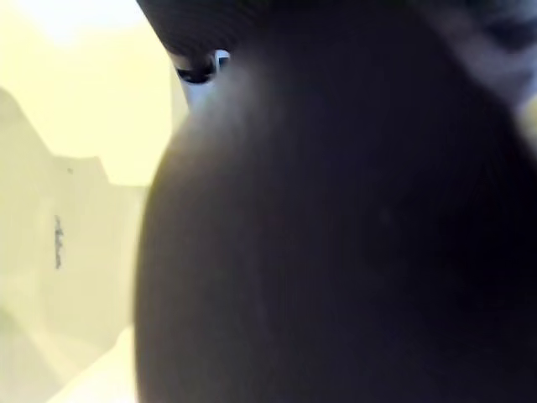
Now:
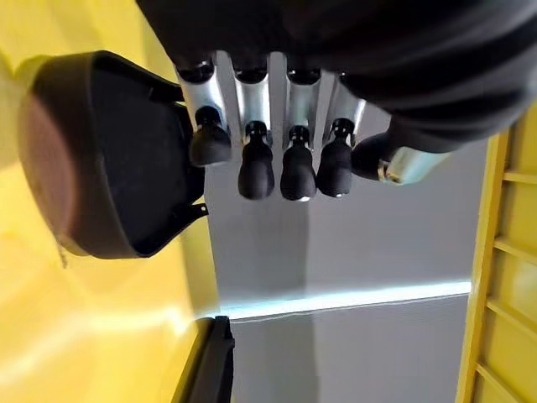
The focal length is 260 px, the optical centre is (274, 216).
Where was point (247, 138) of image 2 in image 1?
moved
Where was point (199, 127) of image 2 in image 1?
moved
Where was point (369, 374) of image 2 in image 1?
out of view
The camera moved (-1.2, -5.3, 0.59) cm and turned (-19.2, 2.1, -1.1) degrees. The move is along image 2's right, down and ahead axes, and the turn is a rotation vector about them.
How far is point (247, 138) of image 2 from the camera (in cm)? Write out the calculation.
Match in image 1: it moved, so can't triangulate
Estimated depth ~ 11.8 cm
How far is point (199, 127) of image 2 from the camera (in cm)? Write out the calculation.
Match in image 1: it moved, so can't triangulate
Estimated depth ~ 11.3 cm
